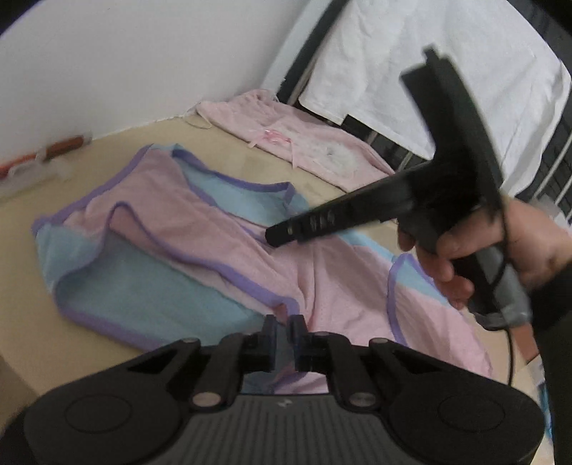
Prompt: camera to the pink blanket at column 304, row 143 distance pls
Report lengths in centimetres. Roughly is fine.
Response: The camera is separated from the pink blanket at column 304, row 143 by 55 cm.

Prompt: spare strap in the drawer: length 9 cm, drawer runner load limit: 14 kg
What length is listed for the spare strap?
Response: The spare strap is listed as 9 cm long.

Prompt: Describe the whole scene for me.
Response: A crumpled pink and pale blue cloth with purple edging lies on a tan surface, with the dark gripper's jaws in the foreground. On the right, a hand holds another black handheld device over the cloth. Behind it are a smaller pink cloth and a white cloth hanging over something dark.

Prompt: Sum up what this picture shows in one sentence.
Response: A wrist or handheld gripper camera looks across a tan work surface at rumpled fabric while a person holds a black gripper-like device over it.

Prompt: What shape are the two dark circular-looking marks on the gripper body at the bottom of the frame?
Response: Round, slightly oval

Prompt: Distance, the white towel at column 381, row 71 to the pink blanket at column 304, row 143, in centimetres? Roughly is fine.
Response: Between the white towel at column 381, row 71 and the pink blanket at column 304, row 143, the distance is 34 cm.

